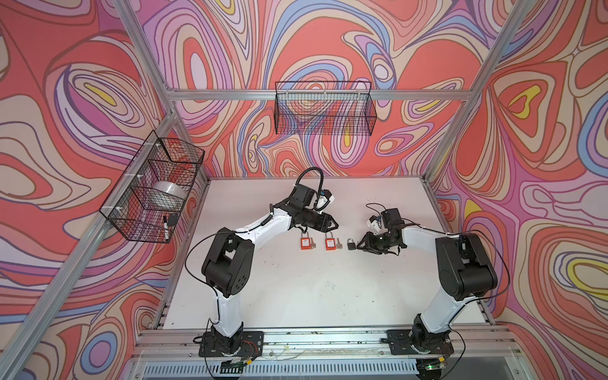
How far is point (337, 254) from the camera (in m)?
0.967
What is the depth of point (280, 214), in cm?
64.7
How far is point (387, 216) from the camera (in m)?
0.830
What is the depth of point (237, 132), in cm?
107.6
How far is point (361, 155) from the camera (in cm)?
119.3
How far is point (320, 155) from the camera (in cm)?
118.8
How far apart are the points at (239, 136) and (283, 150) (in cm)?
21.4
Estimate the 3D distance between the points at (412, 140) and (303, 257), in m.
0.767
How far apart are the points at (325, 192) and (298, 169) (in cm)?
44.6
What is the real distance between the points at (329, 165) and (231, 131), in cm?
51.3
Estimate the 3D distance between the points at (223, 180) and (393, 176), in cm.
94.4
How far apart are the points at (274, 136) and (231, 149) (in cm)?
23.1
